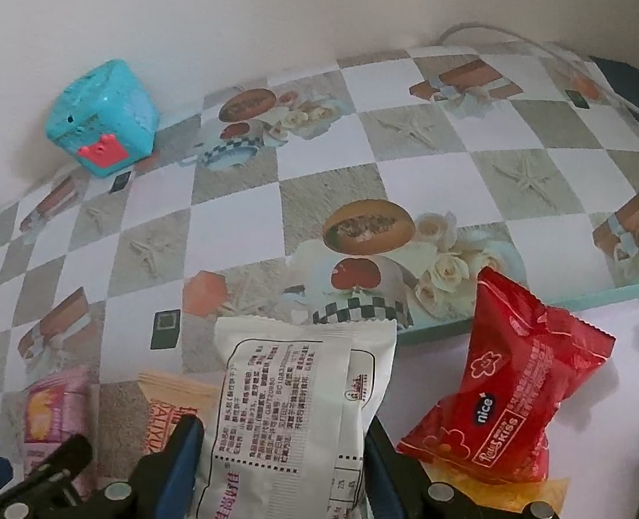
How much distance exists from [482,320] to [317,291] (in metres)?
0.094

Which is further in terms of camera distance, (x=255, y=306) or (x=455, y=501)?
(x=255, y=306)

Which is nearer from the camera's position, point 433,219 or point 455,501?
point 455,501

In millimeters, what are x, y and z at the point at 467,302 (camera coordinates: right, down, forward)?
(78, 19, 176)

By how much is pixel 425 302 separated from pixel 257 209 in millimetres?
122

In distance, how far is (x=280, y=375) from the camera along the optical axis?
105 millimetres

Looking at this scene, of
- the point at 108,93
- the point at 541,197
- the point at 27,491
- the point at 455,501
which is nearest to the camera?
the point at 455,501

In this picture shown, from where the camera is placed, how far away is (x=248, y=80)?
1.050 ft

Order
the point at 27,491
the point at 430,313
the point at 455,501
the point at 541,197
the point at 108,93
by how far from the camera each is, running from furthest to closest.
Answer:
the point at 108,93 > the point at 541,197 > the point at 430,313 > the point at 27,491 > the point at 455,501

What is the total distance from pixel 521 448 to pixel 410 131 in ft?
0.706

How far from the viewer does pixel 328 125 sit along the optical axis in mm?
265

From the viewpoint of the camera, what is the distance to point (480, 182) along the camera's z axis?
21.4cm

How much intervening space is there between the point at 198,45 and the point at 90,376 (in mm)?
299

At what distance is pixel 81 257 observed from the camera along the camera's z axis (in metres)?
0.253

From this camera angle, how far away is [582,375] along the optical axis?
106mm

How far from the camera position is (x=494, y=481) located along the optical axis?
0.110 metres

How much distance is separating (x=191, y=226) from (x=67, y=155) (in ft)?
0.828

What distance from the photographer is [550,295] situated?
0.554 ft

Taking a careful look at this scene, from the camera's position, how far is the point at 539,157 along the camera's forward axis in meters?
0.218

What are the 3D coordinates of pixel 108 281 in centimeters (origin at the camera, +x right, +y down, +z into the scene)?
(-15.4, 1.1, 23.2)

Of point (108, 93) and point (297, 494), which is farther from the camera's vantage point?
point (108, 93)

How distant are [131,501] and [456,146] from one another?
260 mm

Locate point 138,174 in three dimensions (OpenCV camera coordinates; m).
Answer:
(-0.160, -0.084, 0.291)
